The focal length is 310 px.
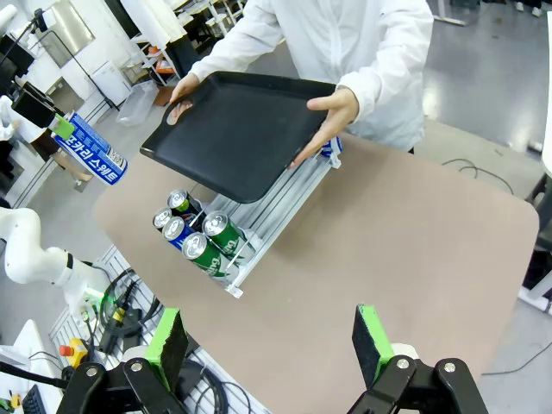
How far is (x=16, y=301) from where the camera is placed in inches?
92.85

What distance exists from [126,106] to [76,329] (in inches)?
114.95

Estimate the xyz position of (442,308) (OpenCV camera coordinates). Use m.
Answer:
(0.284, 0.162, 0.466)

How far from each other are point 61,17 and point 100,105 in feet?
4.76

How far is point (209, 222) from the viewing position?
55.1cm

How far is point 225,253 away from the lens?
22.70 inches

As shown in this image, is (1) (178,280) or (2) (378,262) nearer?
(2) (378,262)

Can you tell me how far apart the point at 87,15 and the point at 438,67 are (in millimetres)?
4184

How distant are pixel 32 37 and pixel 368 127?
4.29 metres

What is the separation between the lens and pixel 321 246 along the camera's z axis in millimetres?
614

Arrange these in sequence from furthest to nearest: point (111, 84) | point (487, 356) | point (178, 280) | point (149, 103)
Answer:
point (111, 84), point (149, 103), point (178, 280), point (487, 356)

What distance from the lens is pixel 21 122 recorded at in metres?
2.05

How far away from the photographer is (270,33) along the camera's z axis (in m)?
0.73

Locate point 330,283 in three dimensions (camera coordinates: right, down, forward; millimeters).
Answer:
(101, 129, 566)

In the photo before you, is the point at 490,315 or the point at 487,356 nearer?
the point at 487,356

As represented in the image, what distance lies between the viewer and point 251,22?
70.4 cm

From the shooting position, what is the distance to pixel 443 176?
59.6 cm

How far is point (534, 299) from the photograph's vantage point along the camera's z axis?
1053 mm

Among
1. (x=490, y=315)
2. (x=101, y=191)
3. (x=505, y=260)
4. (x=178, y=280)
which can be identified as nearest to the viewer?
(x=490, y=315)

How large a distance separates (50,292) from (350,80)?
2.90 meters

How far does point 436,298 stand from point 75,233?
9.840ft

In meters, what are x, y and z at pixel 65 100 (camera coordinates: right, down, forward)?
(-2.825, -1.517, 3.349)

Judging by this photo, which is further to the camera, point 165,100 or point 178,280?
point 165,100
